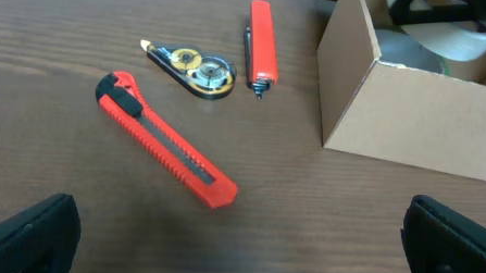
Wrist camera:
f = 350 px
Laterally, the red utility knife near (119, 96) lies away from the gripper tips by 3.7 inches to the left.
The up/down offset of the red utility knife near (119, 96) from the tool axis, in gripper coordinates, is 2.1 inches down.
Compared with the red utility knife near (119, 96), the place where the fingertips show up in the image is lower.
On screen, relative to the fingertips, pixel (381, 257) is lower.
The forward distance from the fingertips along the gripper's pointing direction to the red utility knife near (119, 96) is 6.9 inches.
